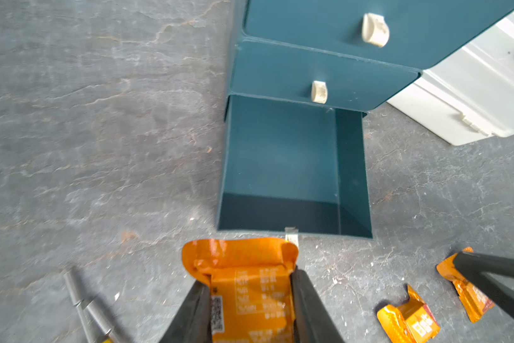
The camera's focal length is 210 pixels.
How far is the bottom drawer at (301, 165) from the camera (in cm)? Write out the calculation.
True size: about 19.1 cm
Opposite edges: (224, 162), (365, 169)
Size in the image = sqrt((365 - 224)^2 + (169 - 162)^2) = 141 px
Depth = focal length * true size / size in the image = 210 * 19.1 / 141 = 28.4 cm
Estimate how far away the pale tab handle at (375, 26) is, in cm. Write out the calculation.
True size: about 2.1 cm
Opposite edges: (374, 44), (377, 14)
Size in the image = sqrt((377 - 374)^2 + (44 - 14)^2) = 30 px
Depth = focal length * true size / size in the image = 210 * 2.1 / 30 = 14.7 cm
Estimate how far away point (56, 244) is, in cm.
23.3
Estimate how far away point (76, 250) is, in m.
0.236
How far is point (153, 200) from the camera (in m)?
0.267
